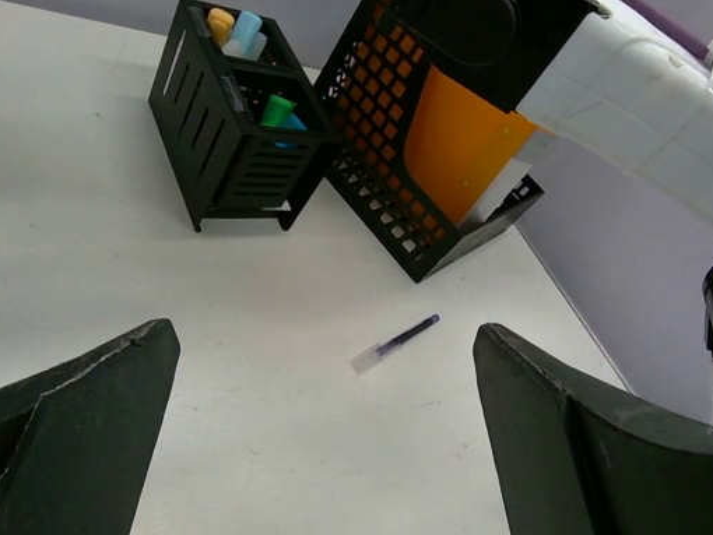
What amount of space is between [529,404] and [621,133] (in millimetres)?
198

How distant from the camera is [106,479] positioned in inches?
4.22

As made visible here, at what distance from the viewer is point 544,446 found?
0.323 feet

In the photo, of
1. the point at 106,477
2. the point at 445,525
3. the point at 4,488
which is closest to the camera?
the point at 4,488

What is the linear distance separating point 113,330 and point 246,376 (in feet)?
0.368

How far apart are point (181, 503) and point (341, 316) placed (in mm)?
241

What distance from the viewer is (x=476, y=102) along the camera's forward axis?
0.546m

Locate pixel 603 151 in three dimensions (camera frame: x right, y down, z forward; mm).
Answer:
(119, -56, 267)

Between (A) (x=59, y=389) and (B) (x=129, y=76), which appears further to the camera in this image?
(B) (x=129, y=76)

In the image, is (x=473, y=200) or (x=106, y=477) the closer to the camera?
(x=106, y=477)

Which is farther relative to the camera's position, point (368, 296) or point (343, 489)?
point (368, 296)

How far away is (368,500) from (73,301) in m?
0.285

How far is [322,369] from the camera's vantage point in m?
0.504

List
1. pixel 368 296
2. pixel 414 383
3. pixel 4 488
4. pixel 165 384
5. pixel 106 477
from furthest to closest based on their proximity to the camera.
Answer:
pixel 368 296 → pixel 414 383 → pixel 165 384 → pixel 106 477 → pixel 4 488

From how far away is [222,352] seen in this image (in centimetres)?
46.1

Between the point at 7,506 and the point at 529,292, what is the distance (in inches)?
29.30

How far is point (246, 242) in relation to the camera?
550 millimetres

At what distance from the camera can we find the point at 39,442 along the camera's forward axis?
8.4 centimetres

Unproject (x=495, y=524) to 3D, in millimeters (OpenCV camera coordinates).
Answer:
(126, 234, 497)

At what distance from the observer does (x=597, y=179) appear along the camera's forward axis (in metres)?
0.830

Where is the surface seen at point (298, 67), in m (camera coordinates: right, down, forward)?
(-0.058, -0.199, 0.546)

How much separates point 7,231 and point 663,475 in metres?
0.484

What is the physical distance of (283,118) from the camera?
1.729 feet
